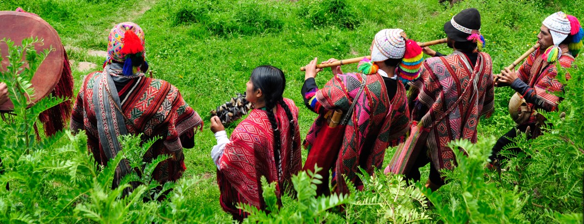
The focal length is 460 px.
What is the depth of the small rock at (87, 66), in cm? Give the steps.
Opposite edges: (77, 67), (96, 66)
Actual size: about 27.9 cm
Apparent size = sqrt((96 - 77)^2 + (67 - 66)^2) = 19 px
Depth = focal length * actual size / apparent size = 460 * 27.9 / 19 = 675.5 cm
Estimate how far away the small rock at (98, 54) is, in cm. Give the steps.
Opposite edges: (87, 52), (106, 54)
Actual size: about 30.2 cm
Apparent size = sqrt((106 - 87)^2 + (54 - 52)^2) = 19 px
Depth = focal length * actual size / apparent size = 460 * 30.2 / 19 = 731.2 cm
